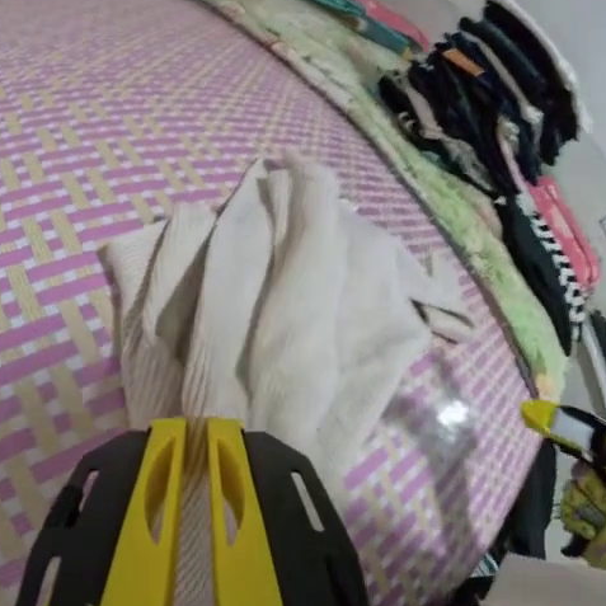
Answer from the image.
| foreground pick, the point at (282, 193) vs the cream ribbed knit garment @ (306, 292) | the cream ribbed knit garment @ (306, 292) |
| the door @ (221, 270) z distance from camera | door not visible |
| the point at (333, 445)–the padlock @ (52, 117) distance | not in view |
